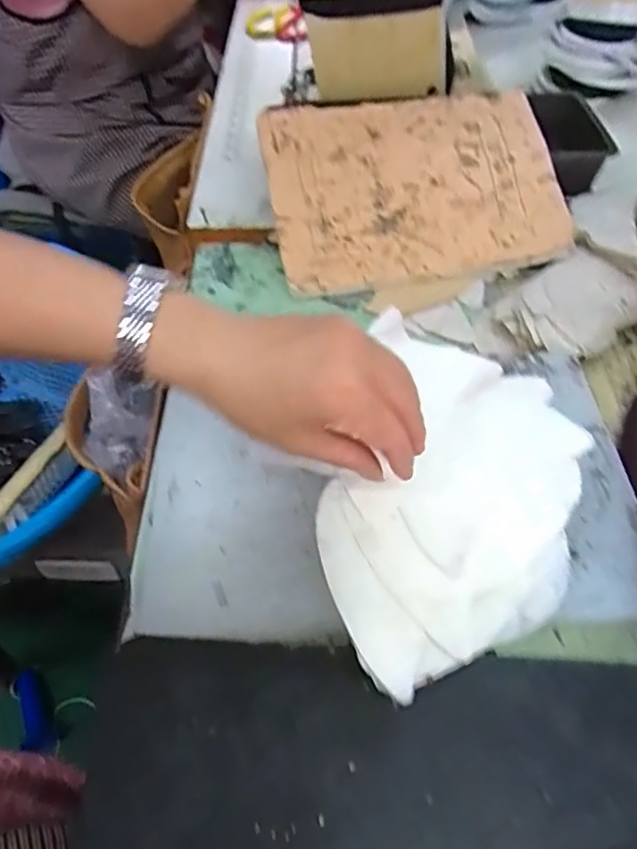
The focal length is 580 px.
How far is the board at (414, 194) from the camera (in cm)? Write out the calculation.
Edges: (272, 208), (554, 167)
True size ≈ 25.6 cm
Size in the image = √((554 - 272)² + (208 - 167)²) = 285 px
Distance = focal length × true size / size in the image = 580 × 25.6 / 285 = 52.1 cm
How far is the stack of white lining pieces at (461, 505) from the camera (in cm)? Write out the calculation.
Edges: (547, 384), (359, 664)
True size ≈ 19.6 cm
Size in the image = √((547 - 359)² + (664 - 384)²) = 337 px
Distance = focal length × true size / size in the image = 580 × 19.6 / 337 = 33.7 cm
